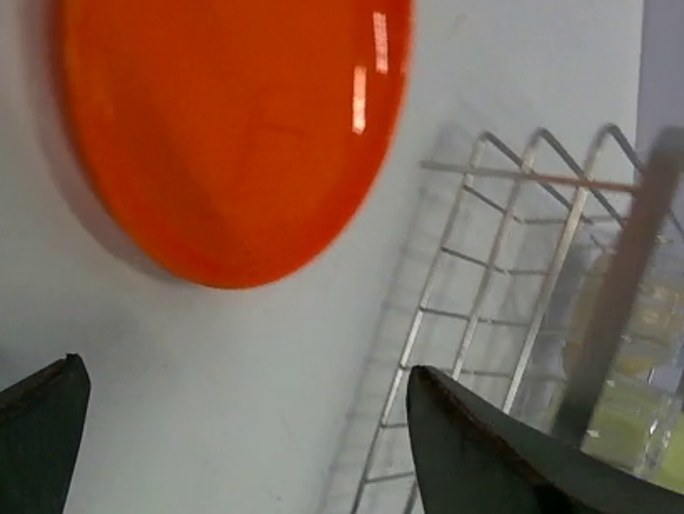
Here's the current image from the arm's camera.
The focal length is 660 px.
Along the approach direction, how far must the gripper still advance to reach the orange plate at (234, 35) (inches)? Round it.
4 in.

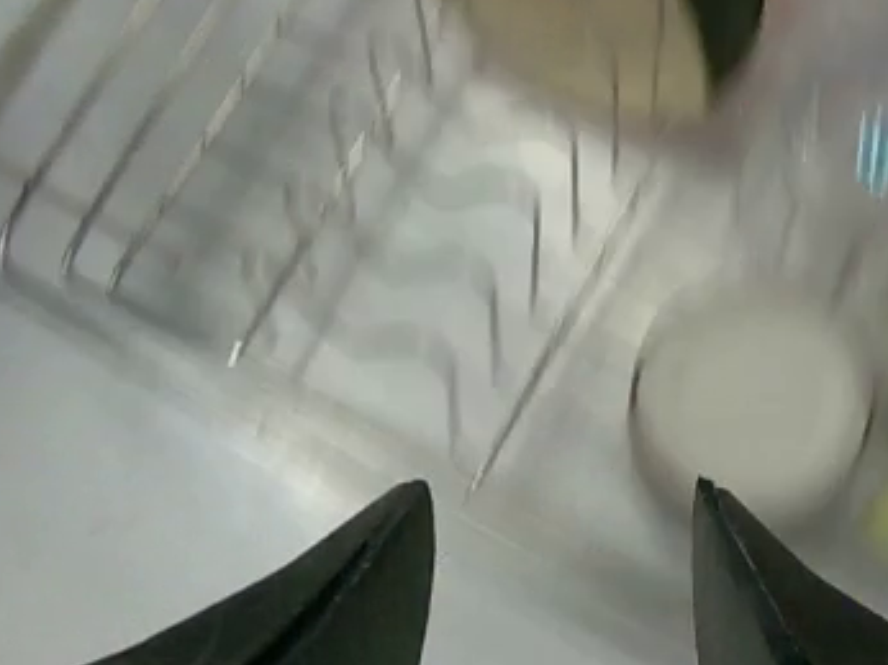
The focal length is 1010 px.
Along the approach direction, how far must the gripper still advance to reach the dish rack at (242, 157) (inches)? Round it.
11 in.

